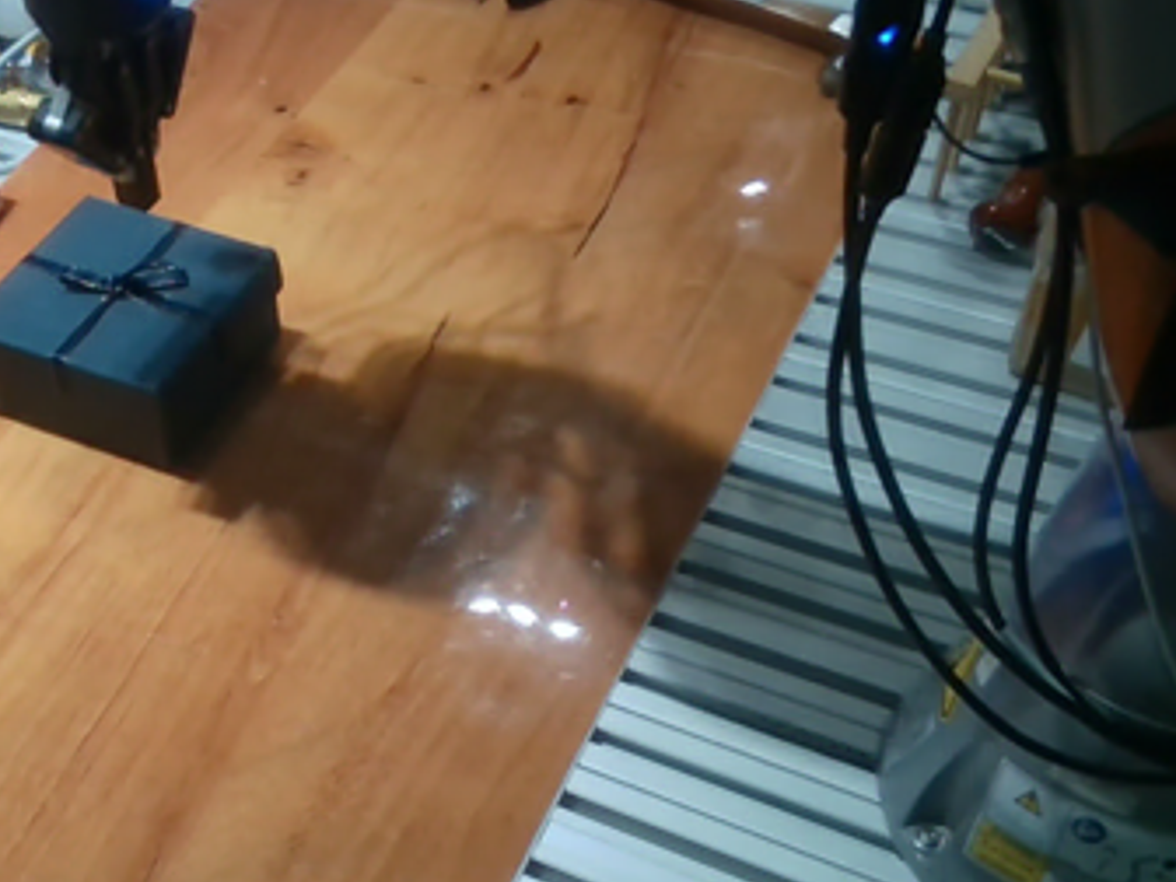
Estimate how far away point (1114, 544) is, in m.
0.677
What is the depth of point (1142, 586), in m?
0.667
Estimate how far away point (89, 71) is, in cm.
81.5
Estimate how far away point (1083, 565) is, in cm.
68.2
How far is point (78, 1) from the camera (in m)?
0.781
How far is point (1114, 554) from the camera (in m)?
0.675
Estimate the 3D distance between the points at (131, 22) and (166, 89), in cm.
9.4
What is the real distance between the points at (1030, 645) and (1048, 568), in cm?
3.4
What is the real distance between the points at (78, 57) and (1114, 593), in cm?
54.6
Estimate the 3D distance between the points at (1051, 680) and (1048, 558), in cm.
5.3
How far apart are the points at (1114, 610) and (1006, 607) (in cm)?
5.0
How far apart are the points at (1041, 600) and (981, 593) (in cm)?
4.4
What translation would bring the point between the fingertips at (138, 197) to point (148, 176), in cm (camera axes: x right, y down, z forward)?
0.8, -1.0, -1.0
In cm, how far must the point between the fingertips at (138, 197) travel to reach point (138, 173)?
3.3
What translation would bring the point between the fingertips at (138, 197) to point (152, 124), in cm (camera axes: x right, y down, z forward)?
1.4, -3.2, -3.9
